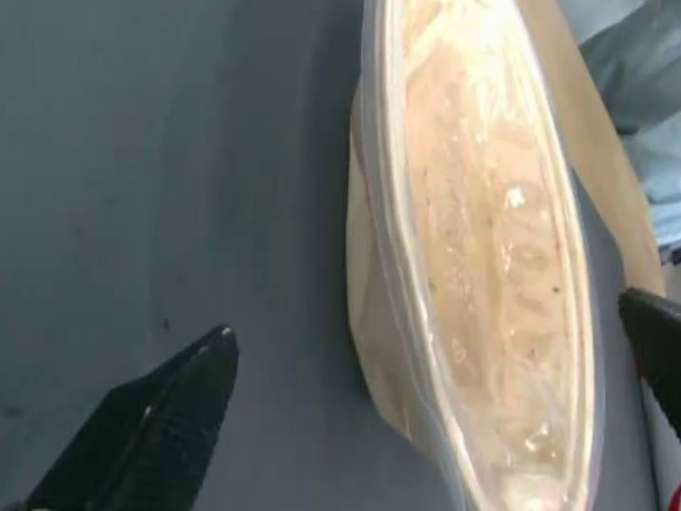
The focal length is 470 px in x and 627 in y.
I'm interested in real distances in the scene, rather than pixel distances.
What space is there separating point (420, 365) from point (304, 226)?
3.17 inches

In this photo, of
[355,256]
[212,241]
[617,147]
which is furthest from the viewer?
[617,147]

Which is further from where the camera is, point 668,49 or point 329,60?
point 668,49

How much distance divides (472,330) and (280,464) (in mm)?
104

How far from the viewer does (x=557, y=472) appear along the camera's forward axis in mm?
165

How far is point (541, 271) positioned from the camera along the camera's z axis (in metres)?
0.220

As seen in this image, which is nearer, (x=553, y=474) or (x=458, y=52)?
(x=553, y=474)

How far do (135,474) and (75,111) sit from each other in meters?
0.085

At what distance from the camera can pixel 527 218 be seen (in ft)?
0.748

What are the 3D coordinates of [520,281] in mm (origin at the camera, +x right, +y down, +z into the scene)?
(89, 10, 221)

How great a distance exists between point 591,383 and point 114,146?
195 millimetres

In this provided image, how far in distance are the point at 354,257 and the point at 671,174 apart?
0.987 metres

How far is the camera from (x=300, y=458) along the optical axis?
0.157m

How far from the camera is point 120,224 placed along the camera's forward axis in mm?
134

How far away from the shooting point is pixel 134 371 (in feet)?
0.417

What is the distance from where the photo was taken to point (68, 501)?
0.072 metres

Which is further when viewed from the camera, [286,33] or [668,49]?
[668,49]

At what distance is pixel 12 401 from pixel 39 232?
0.030 meters

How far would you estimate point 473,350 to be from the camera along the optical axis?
0.206 metres

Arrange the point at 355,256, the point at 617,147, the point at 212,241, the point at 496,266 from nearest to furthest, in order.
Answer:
the point at 212,241 → the point at 355,256 → the point at 496,266 → the point at 617,147

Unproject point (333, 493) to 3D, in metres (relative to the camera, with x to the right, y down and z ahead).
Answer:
(-0.002, 0.063, 0.163)

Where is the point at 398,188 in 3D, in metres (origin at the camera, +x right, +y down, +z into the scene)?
(0.016, -0.013, 0.124)

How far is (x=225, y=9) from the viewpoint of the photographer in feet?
0.588
